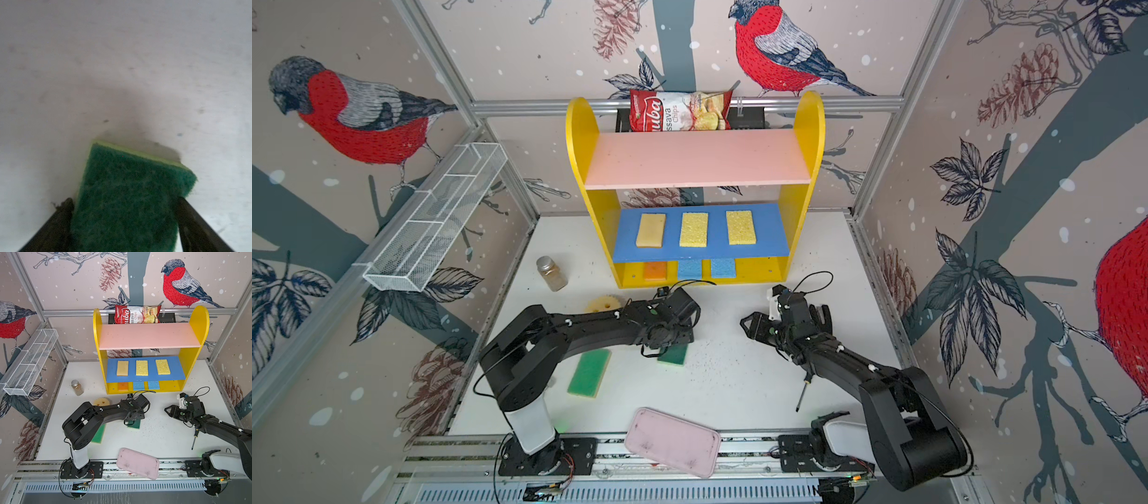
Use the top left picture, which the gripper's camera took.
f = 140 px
**Question:** Quick one: depth of point [24, 240]? No need to be exact.
**Answer:** 10 cm

**Question:** Guess how far point [202, 116] is from the lens. No need to be exact.
**Answer:** 11 cm

**Question:** How far off is point [215, 52] from whoever took this picture? No need to be exact.
**Answer:** 10 cm

**Question:** So how far away from us is point [102, 105] in this picture? No need to be exact.
**Answer:** 9 cm

**Question:** Could you estimate how far point [223, 38] is from the camera? No need to be exact.
**Answer:** 10 cm

**Question:** Let me know the depth of point [133, 46]. No need to be exact.
**Answer:** 9 cm

